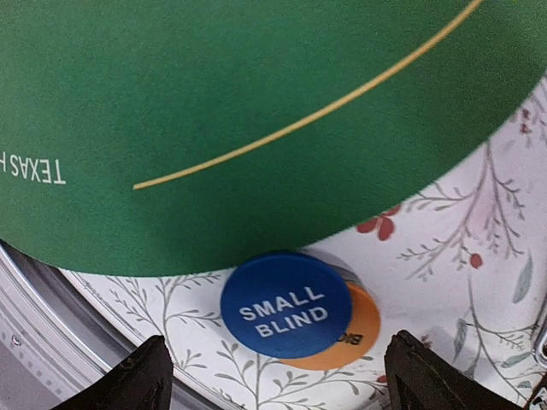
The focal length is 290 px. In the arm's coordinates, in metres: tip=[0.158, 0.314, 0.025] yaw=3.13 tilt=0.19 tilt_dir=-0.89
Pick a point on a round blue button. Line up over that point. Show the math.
Round blue button: at (285, 302)
Where the gripper would land: (281, 335)
Gap right in the image ≈ 0.002 m
Gap up in the image ≈ 0.016 m
Image right, in the arm's axes = (cos(yaw), sin(yaw)) = (cos(3.13), sin(3.13)) = (-1.000, 0.012)
Image up, in the arm's axes = (-sin(yaw), cos(yaw)) = (-0.012, -1.000)
Move = gap right × image right + gap up × image up = 0.002 × (-1.000, 0.012) + 0.016 × (-0.012, -1.000) = (-0.002, -0.016) m
Target = tip + move = (0.158, 0.314) + (-0.002, -0.016) = (0.156, 0.298) m
Distance to move = √((-0.002)² + (-0.016)²) = 0.016 m
Lined up to begin with (within 0.02 m)? 0.016 < 0.02, so yes
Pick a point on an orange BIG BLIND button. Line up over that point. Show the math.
Orange BIG BLIND button: at (355, 342)
Where the gripper would land: (281, 335)
Gap right in the image ≈ 0.030 m
Gap up in the image ≈ -0.008 m
Image right, in the arm's axes = (cos(yaw), sin(yaw)) = (cos(3.13), sin(3.13)) = (-1.000, 0.012)
Image up, in the arm's axes = (-sin(yaw), cos(yaw)) = (-0.012, -1.000)
Move = gap right × image right + gap up × image up = 0.030 × (-1.000, 0.012) + (-0.008) × (-0.012, -1.000) = (-0.030, 0.008) m
Target = tip + move = (0.158, 0.314) + (-0.030, 0.008) = (0.128, 0.322) m
Distance to move = √((-0.030)² + 0.008²) = 0.031 m
Lined up to begin with (within 0.02 m)? 0.031 ≥ 0.02, so no
